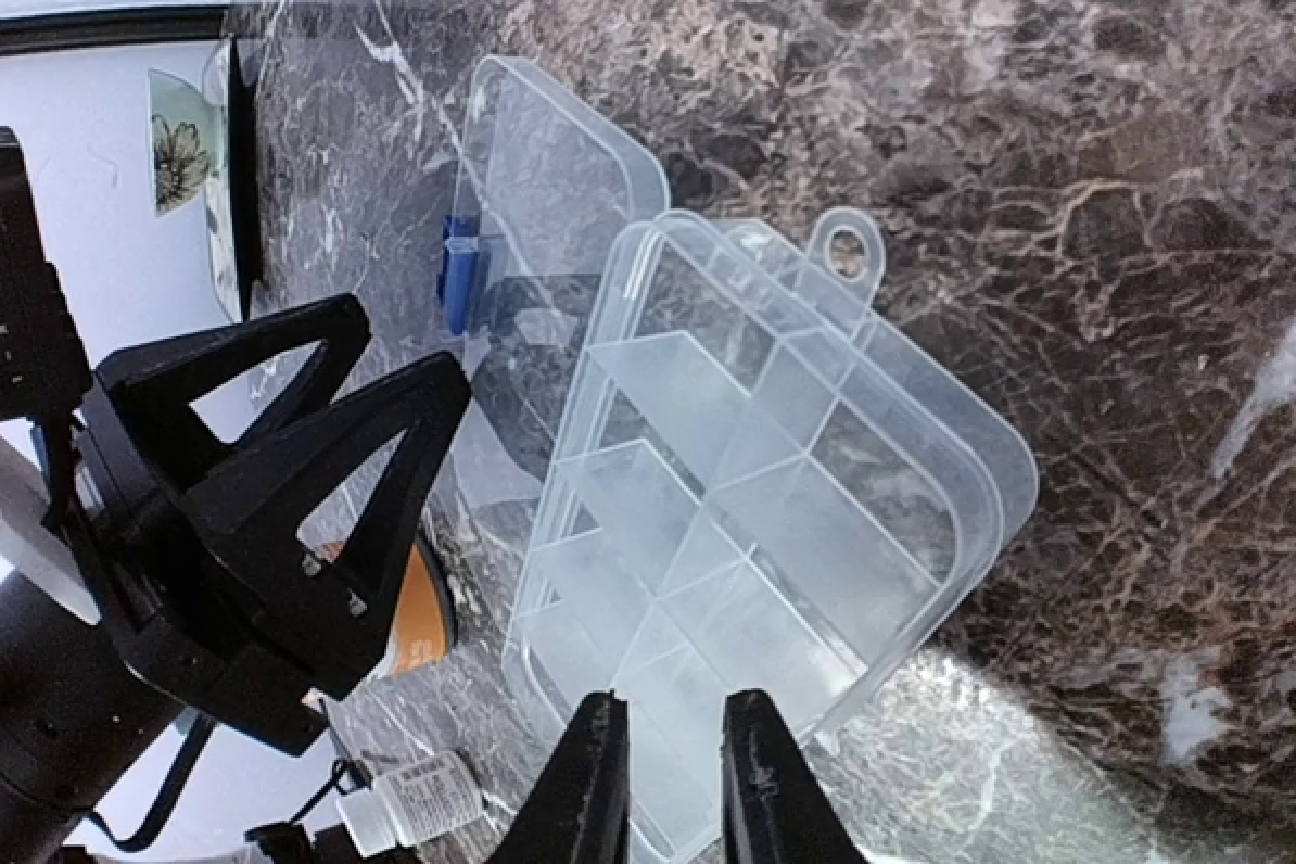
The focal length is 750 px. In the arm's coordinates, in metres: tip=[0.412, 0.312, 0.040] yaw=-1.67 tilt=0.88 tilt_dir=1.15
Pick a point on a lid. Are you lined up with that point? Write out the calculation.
Lid: at (778, 493)
Going straight down, the gripper lands at: (802, 649)
Offset right in the picture ≈ -0.007 m
Offset up in the picture ≈ 0.025 m
Picture right, in the arm's axes = (cos(yaw), sin(yaw)) = (cos(-1.67), sin(-1.67)) = (-0.099, -0.995)
Picture up, in the arm's axes = (-sin(yaw), cos(yaw)) = (0.995, -0.099)
Move = offset right × picture right + offset up × picture up = -0.007 × (-0.099, -0.995) + 0.025 × (0.995, -0.099) = (0.026, 0.004) m
New position = tip + move = (0.412, 0.312) + (0.026, 0.004) = (0.438, 0.316) m
Distance to move = √(0.026² + 0.004²) = 0.026 m
Lined up (within 0.02 m)? 0.026 ≥ 0.02, so no
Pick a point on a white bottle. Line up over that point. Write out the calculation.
White bottle: at (426, 799)
Going straight down, the gripper lands at: (802, 649)
Offset right in the picture ≈ -0.170 m
Offset up in the picture ≈ -0.167 m
Picture right, in the arm's axes = (cos(yaw), sin(yaw)) = (cos(-1.67), sin(-1.67)) = (-0.099, -0.995)
Picture up, in the arm's axes = (-sin(yaw), cos(yaw)) = (0.995, -0.099)
Move = offset right × picture right + offset up × picture up = -0.170 × (-0.099, -0.995) + (-0.167) × (0.995, -0.099) = (-0.149, 0.186) m
New position = tip + move = (0.412, 0.312) + (-0.149, 0.186) = (0.263, 0.498) m
Distance to move = √((-0.149)² + 0.186²) = 0.238 m
Lined up before moving (within 0.02 m)? 0.238 ≥ 0.02, so no
